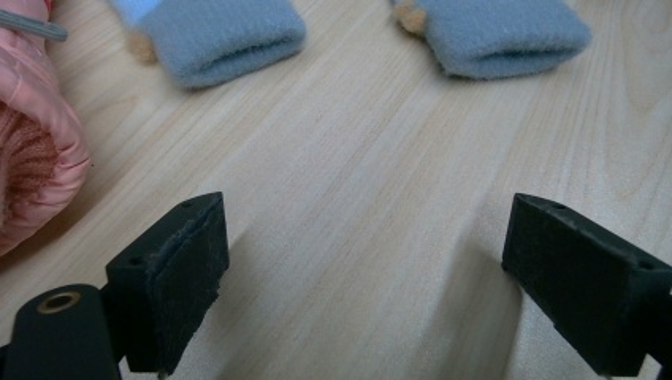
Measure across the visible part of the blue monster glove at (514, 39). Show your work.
True span ≈ 6.0 cm
Edge pixels: (425, 39), (590, 39)
Apparent span = 590 - 425 = 165 px
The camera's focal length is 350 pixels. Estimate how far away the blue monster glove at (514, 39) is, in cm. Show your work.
Depth = focal length · true span / apparent span = 350 · 6.0 / 165 = 12.7 cm
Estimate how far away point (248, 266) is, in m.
0.102
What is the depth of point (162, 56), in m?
0.128
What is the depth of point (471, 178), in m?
0.116
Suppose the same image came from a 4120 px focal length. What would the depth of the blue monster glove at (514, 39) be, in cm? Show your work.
Depth = focal length · true span / apparent span = 4120 · 6.0 / 165 = 149.8 cm
